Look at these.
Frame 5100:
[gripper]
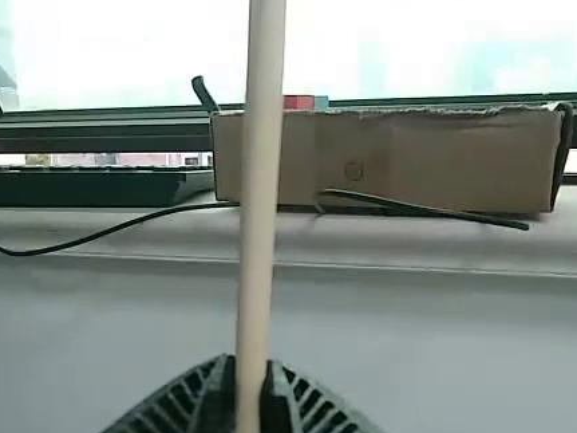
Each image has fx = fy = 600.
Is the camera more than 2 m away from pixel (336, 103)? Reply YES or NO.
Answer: NO.
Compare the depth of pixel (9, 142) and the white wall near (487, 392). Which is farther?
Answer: Pixel (9, 142).
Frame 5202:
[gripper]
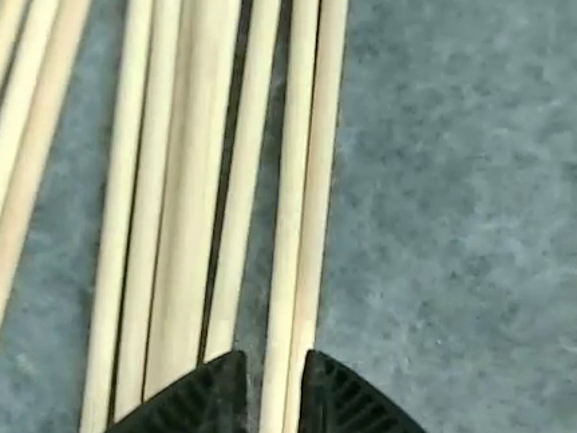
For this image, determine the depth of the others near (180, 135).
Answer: Approximately 0.135 m.
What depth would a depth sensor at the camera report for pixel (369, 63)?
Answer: Approximately 0.139 m.
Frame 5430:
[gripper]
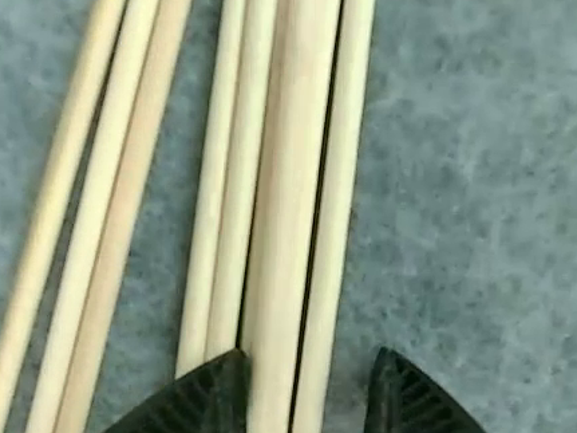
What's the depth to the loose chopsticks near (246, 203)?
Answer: Approximately 0.121 m.
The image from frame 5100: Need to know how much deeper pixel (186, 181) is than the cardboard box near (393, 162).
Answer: Approximately 0.056 m.
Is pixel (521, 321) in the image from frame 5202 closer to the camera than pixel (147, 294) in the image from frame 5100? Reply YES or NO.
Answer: YES.
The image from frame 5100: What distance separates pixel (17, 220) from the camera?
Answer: Approximately 0.375 m.
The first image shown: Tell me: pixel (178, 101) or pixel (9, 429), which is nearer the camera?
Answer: Pixel (9, 429).
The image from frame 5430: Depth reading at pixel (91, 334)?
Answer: Approximately 0.120 m.
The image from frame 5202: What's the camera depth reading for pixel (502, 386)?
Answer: Approximately 0.144 m.
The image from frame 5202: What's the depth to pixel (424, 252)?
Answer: Approximately 0.141 m.
